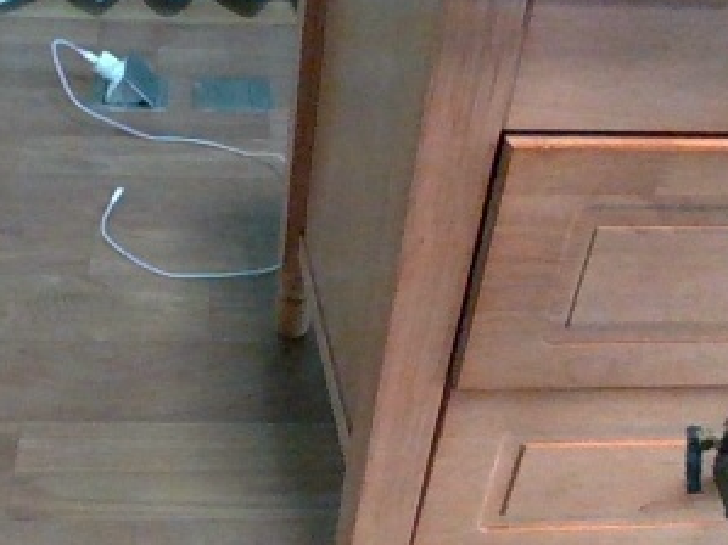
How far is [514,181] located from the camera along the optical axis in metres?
0.459

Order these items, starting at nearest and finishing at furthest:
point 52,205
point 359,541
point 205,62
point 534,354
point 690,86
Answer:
point 690,86
point 534,354
point 359,541
point 52,205
point 205,62

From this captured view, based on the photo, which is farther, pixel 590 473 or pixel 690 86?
pixel 590 473

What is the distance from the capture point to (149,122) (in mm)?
1336

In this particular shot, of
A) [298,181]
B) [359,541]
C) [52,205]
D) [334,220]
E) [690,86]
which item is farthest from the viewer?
[52,205]

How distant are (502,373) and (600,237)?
0.298 feet

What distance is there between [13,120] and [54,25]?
37.6 centimetres

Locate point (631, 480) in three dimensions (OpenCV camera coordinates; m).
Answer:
(0.153, 0.121, 0.597)

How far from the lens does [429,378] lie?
51.9 cm

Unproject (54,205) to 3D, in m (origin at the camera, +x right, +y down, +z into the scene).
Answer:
(-0.371, -0.081, 1.128)

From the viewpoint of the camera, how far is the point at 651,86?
1.453 ft

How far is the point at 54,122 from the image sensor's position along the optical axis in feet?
4.278

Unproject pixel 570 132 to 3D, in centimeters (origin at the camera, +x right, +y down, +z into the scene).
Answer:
(9.1, -6.3, 45.6)

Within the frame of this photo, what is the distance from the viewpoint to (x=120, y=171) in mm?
1214

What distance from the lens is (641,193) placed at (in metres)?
0.477

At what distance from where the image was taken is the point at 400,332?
1.638ft

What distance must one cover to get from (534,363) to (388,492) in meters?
0.118

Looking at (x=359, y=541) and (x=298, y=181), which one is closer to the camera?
(x=359, y=541)

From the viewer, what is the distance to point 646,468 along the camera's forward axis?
593 millimetres

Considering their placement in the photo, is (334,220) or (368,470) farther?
(334,220)

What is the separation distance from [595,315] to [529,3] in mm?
177

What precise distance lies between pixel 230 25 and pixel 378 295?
1.270m

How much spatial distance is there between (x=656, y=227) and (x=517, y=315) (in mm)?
77
